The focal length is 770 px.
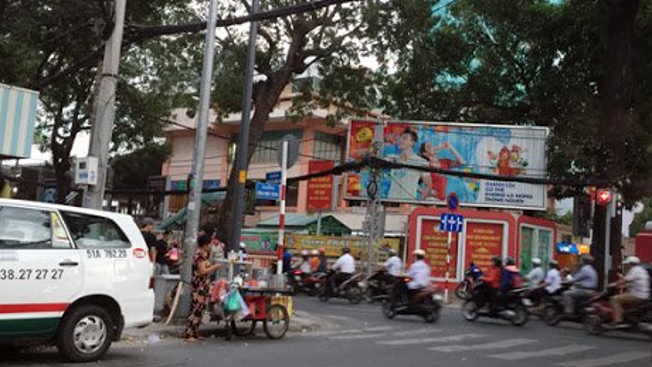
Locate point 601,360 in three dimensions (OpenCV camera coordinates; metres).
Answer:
(4.23, 2.72, 11.64)

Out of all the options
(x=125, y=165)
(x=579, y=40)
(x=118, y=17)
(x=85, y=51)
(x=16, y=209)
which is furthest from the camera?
(x=125, y=165)

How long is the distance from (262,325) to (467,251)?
16.9 m

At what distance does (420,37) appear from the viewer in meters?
25.7

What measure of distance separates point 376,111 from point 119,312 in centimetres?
3488

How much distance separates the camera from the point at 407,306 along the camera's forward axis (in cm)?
1734

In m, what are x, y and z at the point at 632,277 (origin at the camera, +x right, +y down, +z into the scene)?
(6.21, 1.90, 15.33)

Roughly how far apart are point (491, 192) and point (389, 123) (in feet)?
16.1

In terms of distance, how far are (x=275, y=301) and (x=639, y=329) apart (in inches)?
301

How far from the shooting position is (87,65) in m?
25.3

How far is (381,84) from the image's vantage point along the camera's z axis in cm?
2814

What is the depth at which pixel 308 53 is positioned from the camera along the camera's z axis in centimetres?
2510

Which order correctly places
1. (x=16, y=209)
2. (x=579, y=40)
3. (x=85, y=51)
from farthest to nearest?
(x=579, y=40) > (x=85, y=51) > (x=16, y=209)

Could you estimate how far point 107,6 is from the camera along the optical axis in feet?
42.8

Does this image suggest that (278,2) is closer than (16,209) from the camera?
No

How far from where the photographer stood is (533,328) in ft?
55.7

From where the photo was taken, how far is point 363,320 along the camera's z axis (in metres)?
17.0

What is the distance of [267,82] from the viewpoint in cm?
2526

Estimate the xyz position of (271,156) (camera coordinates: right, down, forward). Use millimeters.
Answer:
(-3053, -1519, 43772)

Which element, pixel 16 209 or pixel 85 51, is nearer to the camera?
pixel 16 209

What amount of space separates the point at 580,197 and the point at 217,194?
2723 centimetres

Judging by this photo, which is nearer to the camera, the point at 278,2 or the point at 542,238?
the point at 278,2

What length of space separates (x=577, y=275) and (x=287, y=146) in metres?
7.30
